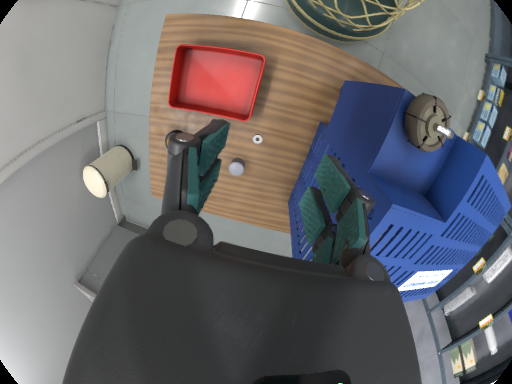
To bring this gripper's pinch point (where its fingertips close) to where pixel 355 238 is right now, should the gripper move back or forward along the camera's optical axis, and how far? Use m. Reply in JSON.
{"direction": "back", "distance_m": 0.067}

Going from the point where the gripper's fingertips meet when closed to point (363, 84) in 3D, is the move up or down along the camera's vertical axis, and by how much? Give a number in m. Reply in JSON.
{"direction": "up", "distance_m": 0.135}

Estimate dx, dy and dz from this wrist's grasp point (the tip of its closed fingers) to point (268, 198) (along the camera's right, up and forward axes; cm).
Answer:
(2.4, -2.8, 34.8)

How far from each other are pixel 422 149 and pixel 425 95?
5.2 cm

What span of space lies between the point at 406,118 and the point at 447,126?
0.173 feet

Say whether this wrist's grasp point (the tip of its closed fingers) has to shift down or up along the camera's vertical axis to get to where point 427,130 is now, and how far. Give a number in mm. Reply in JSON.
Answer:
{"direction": "up", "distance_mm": 45}

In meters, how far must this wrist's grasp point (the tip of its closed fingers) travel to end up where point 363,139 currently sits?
0.140

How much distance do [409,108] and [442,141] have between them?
0.175 feet

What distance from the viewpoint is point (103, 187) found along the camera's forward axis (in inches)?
35.26

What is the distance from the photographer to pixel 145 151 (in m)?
1.147

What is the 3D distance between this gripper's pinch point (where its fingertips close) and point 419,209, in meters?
0.158

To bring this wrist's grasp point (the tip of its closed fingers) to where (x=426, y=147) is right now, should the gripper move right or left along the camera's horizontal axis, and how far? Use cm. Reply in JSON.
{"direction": "right", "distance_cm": 15.5}

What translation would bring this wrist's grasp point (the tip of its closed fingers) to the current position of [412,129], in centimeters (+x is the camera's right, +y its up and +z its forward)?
(13.2, 4.4, -1.2)

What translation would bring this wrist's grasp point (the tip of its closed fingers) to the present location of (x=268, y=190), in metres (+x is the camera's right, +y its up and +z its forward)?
(0.023, -0.008, 0.334)

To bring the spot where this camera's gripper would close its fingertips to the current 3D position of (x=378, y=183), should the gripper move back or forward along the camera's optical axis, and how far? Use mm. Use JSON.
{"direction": "forward", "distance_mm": 20}

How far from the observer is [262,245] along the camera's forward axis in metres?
1.599

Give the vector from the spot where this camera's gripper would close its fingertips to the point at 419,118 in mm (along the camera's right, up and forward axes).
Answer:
(133, 52, -22)

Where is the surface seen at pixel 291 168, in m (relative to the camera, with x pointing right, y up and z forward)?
(0.083, 0.055, 0.422)

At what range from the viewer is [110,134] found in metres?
1.071

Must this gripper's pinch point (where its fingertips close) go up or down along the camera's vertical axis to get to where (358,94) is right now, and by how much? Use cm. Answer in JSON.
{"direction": "up", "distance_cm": 12.4}
